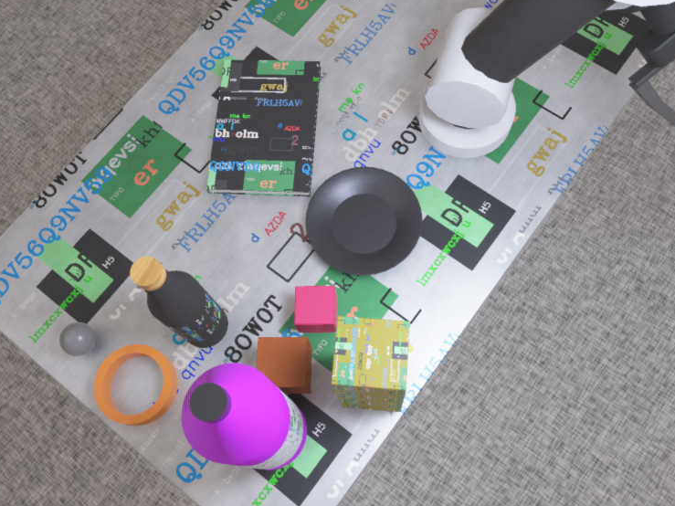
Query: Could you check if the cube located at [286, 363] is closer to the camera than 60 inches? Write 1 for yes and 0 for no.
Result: 1
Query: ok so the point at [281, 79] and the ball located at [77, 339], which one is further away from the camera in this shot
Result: The point at [281, 79].
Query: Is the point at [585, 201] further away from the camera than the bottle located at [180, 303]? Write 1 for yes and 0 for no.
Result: 1
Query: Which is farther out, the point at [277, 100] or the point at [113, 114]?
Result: The point at [113, 114].
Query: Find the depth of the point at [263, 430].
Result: Approximately 22.7 inches.
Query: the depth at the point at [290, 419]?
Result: Approximately 26.1 inches.
